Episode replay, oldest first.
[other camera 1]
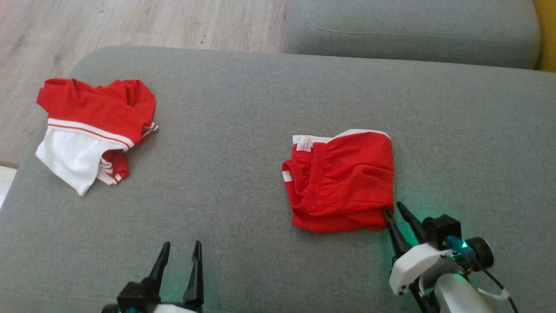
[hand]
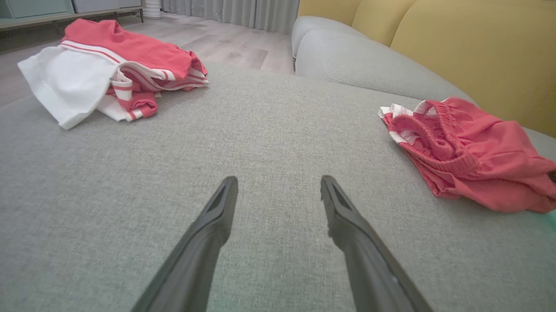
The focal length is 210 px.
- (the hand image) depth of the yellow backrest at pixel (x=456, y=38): 867 mm
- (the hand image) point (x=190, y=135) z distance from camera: 204 mm
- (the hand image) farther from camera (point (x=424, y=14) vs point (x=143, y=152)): point (x=424, y=14)
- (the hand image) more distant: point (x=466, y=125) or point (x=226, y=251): point (x=466, y=125)
